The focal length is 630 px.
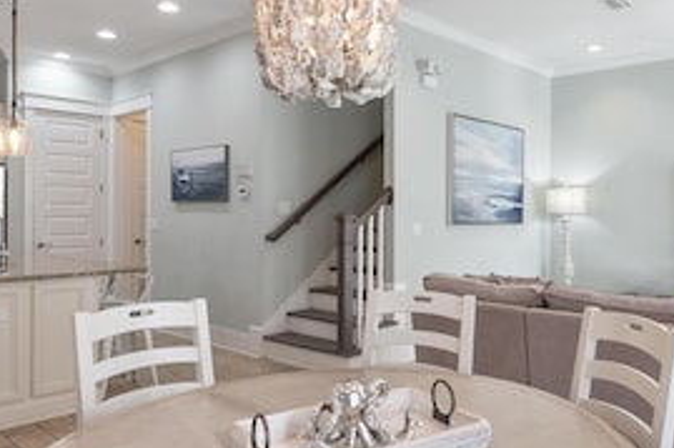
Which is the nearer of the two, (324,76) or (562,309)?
(324,76)

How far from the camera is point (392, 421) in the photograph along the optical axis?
1456mm

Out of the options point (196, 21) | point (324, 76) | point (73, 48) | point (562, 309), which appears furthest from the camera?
point (73, 48)

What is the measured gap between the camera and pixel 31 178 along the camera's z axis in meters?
6.65

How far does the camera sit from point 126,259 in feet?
24.2

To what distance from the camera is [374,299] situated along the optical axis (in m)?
2.24

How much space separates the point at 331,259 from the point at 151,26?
8.22 feet

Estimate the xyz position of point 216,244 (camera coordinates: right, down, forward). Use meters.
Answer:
(-0.98, 0.17, 5.87)

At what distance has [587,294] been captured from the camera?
300 centimetres

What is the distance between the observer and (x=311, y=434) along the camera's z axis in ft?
4.31

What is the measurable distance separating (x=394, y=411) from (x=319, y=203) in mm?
4324

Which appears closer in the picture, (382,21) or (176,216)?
(382,21)

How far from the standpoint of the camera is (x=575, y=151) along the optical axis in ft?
20.8

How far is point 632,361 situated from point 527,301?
2.10ft

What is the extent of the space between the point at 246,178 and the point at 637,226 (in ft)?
12.4

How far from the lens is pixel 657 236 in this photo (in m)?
5.70

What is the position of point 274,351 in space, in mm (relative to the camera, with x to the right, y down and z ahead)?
(-428, 1005, 5175)

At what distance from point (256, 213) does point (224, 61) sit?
54.4 inches

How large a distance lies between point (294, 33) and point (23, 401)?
3292mm

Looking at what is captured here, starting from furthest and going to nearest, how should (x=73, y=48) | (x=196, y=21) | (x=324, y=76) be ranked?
(x=73, y=48) > (x=196, y=21) > (x=324, y=76)

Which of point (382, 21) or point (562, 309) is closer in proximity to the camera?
point (382, 21)

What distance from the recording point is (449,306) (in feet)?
7.06

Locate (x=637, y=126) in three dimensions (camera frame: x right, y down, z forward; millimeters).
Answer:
(3051, -987, 5842)
